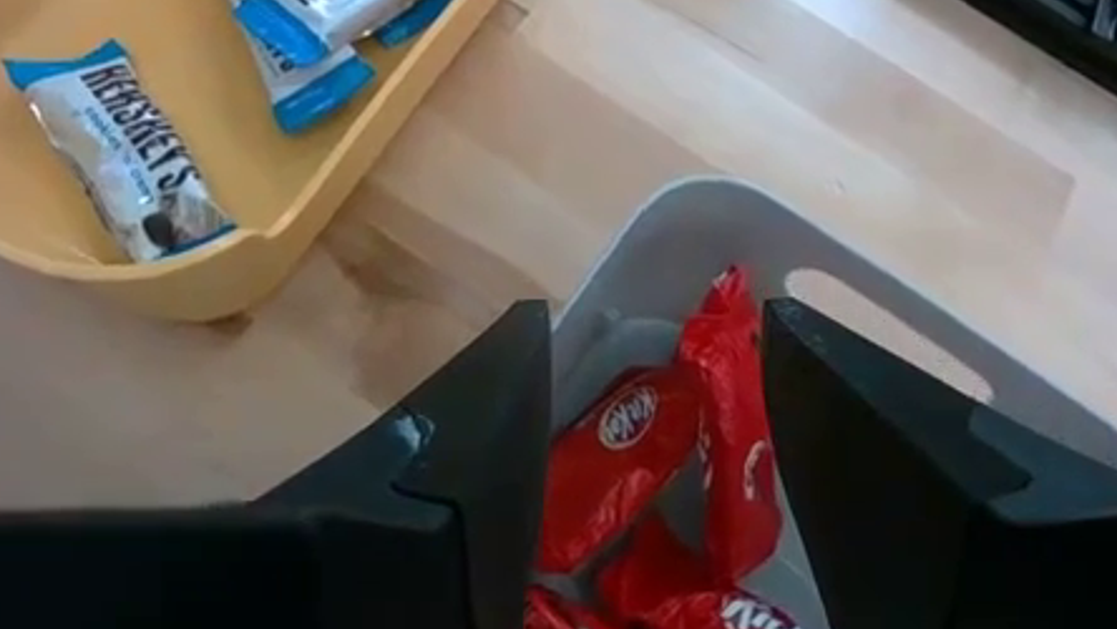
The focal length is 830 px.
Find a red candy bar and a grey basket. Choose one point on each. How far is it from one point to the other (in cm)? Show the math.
Red candy bar: at (617, 456), depth ~ 21.3 cm
Grey basket: at (713, 225), depth ~ 20.3 cm
Offset across the image ~ 6.5 cm
Depth offset = 21.3 - 20.3 = 1.0 cm
Total distance = sqrt(offset across the image**2 + depth offset**2) = sqrt(6.5**2 + 1.0**2) = 6.6 cm
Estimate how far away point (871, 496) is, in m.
0.080
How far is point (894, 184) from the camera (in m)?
0.300
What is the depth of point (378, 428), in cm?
7.1
